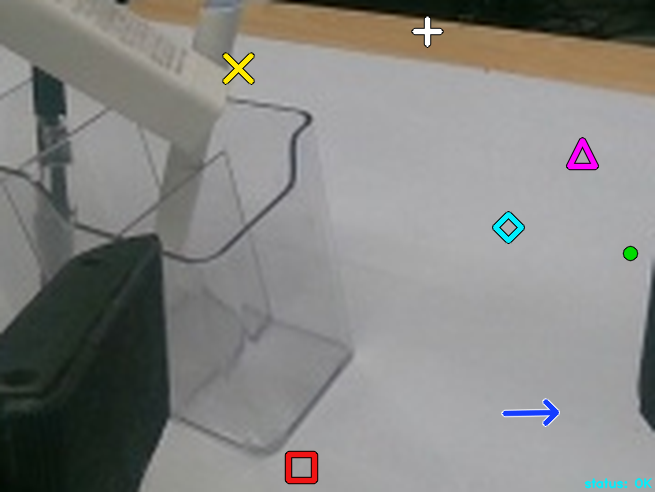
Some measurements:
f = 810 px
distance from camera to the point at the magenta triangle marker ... 390mm
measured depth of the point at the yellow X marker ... 532mm
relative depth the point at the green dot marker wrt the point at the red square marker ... 61mm
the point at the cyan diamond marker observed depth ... 354mm
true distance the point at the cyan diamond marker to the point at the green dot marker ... 52mm
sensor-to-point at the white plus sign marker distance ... 583mm
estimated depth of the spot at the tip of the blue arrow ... 270mm
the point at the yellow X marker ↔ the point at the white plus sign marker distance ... 146mm
